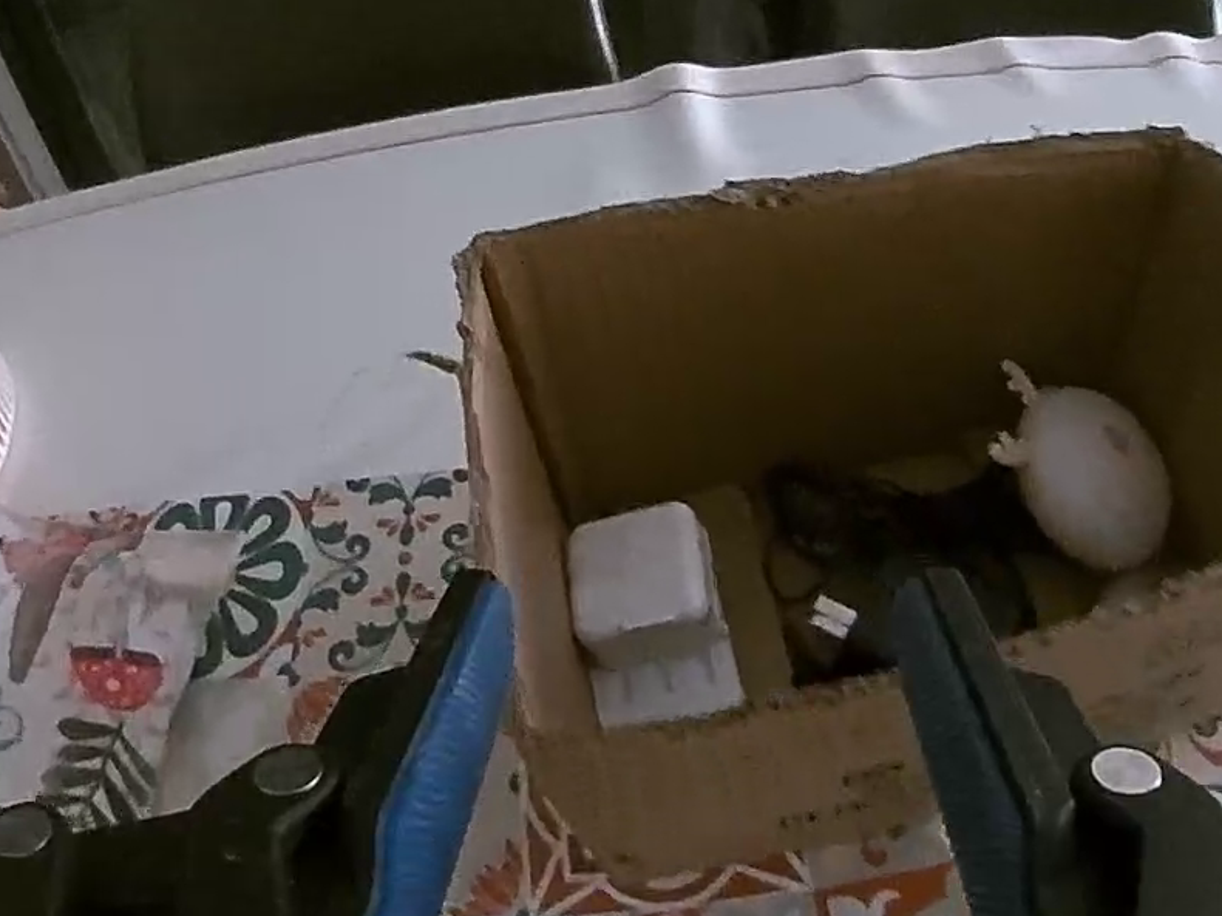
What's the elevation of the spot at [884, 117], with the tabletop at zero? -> 0mm.
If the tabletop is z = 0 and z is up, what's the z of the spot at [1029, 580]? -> 22mm.
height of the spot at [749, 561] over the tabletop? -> 19mm.
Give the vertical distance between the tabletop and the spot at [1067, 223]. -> 123mm.
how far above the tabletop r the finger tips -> 197mm.
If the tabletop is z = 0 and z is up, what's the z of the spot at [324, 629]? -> 0mm.
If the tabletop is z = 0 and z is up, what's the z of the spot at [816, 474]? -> 29mm.
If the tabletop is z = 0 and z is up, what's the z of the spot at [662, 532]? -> 63mm.
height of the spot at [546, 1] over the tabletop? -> 42mm.
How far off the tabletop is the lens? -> 316mm.
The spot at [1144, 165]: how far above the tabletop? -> 143mm.
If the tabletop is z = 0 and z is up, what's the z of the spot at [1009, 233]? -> 123mm.
